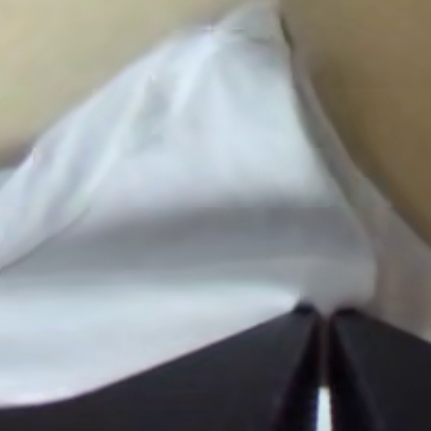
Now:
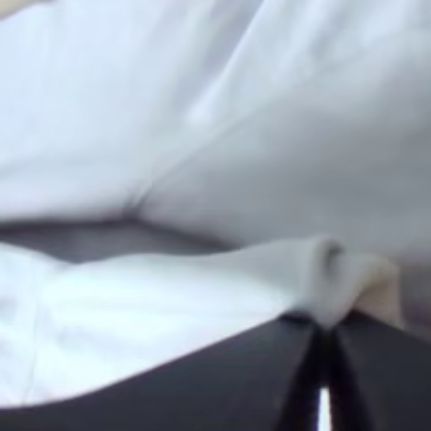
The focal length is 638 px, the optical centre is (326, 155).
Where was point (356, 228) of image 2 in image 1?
out of view
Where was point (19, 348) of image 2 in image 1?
out of view
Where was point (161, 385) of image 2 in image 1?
on the gripper
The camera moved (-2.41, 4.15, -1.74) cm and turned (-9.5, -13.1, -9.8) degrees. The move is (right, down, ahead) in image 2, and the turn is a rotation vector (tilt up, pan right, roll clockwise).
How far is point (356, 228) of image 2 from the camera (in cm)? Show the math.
Same point in image 1: out of view, so can't triangulate
Estimated depth ≈ 20.9 cm
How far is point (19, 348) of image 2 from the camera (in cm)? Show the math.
Same point in image 1: out of view, so can't triangulate
Estimated depth ≈ 25.5 cm
